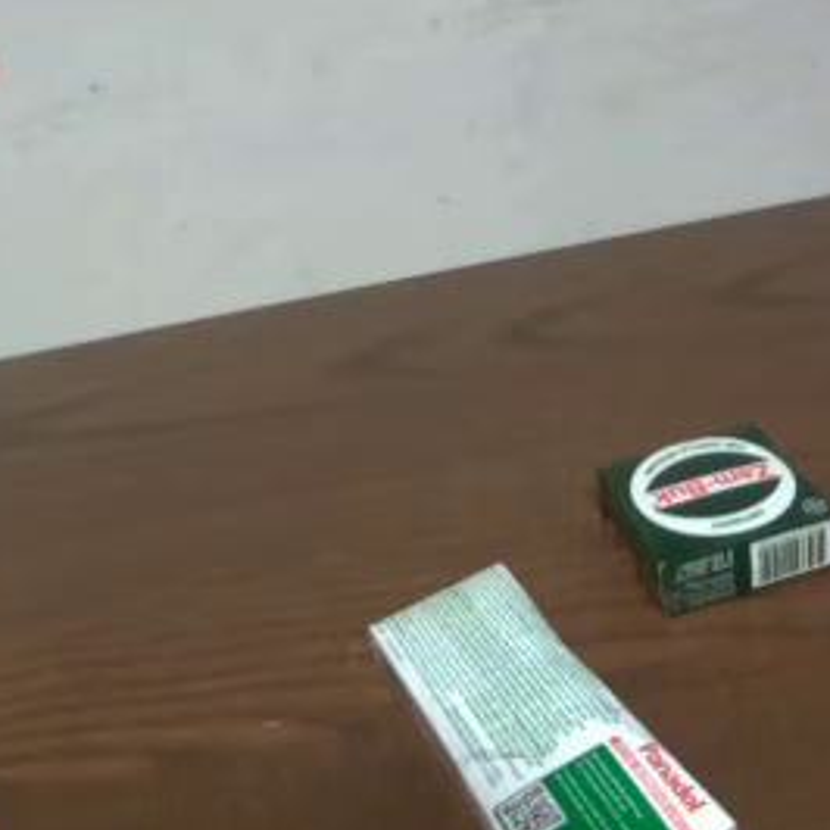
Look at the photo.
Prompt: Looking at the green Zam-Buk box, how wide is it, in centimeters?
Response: about 6.5 centimeters

